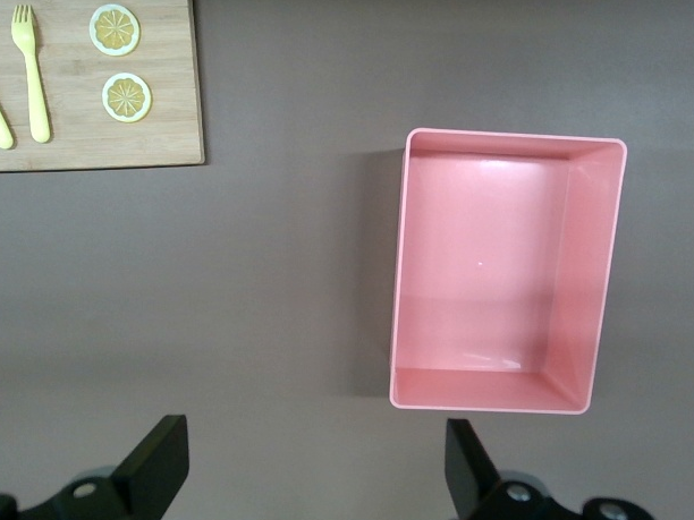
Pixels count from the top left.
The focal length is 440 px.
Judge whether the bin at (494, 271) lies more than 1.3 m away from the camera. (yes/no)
No.
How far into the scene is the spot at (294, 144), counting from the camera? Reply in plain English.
Looks like 0.566 m.
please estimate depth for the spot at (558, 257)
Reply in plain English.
Looks like 0.586 m.
